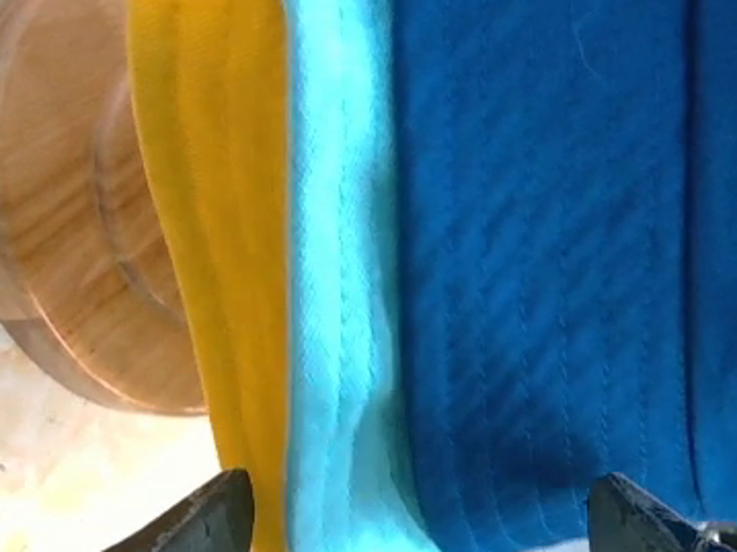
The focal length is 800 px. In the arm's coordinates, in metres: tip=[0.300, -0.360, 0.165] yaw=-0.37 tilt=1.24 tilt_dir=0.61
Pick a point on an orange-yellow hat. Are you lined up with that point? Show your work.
Orange-yellow hat: pixel (212, 206)
Spot straight below the gripper: (393, 492)
Gap right in the picture: about -0.031 m
Gap up in the picture: about 0.051 m
Picture right, in the arm's axes = (cos(yaw), sin(yaw)) = (cos(-0.37), sin(-0.37)) = (0.932, -0.362)
Picture up, in the arm's axes = (-sin(yaw), cos(yaw)) = (0.362, 0.932)
Move = gap right * picture right + gap up * picture up = -0.031 * (0.932, -0.362) + 0.051 * (0.362, 0.932) = (-0.010, 0.059) m
New position = tip + move = (0.300, -0.360) + (-0.010, 0.059) = (0.290, -0.301) m
Length of the move = sqrt((-0.010)^2 + 0.059^2) = 0.060 m
Lined up (within 0.02 m)? 0.060 >= 0.02, so no
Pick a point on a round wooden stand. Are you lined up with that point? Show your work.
Round wooden stand: pixel (58, 237)
Spot straight below the gripper: (393, 492)
Gap right in the picture: about 0.008 m (measured in the arm's xy plane; from this camera angle, the point appears left of the landing spot)
Gap up in the picture: about 0.068 m
Picture right, in the arm's axes = (cos(yaw), sin(yaw)) = (cos(-0.37), sin(-0.37)) = (0.932, -0.362)
Picture up, in the arm's axes = (-sin(yaw), cos(yaw)) = (0.362, 0.932)
Move = gap right * picture right + gap up * picture up = 0.008 * (0.932, -0.362) + 0.068 * (0.362, 0.932) = (0.032, 0.060) m
New position = tip + move = (0.300, -0.360) + (0.032, 0.060) = (0.332, -0.300) m
Length of the move = sqrt(0.032^2 + 0.060^2) = 0.068 m
Lined up (within 0.02 m)? 0.068 >= 0.02, so no
